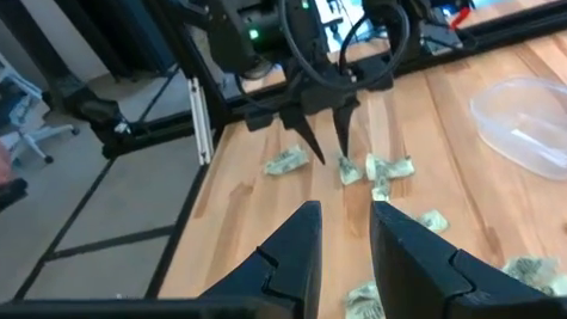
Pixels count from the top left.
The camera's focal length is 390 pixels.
1. Depth-wise, the spot at (167, 128) or the spot at (159, 94): which comes first?
the spot at (167, 128)
2. Which is at less depth: the spot at (524, 63) or the spot at (141, 210)?
the spot at (524, 63)
3. How far would I have to move to get from the spot at (456, 200) to the spot at (141, 210) in a straight line?
210.5 cm
4. Let me check the distance from the spot at (424, 123) to the spot at (123, 37).
393.0 cm
5. What's the length of the vector from the spot at (524, 63) to the spot at (167, 128)?
65.1 cm
